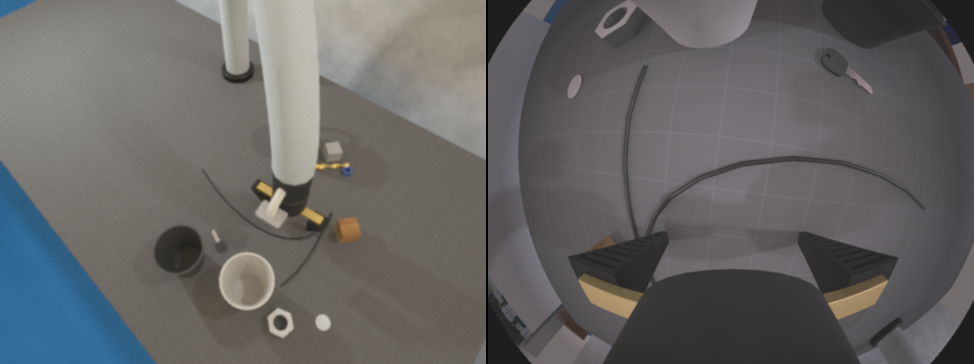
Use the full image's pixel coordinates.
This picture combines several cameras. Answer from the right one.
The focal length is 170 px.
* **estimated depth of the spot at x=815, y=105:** 0.091 m
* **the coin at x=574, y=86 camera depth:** 0.090 m
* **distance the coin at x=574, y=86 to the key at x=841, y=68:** 0.226 m
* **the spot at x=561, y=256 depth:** 0.130 m
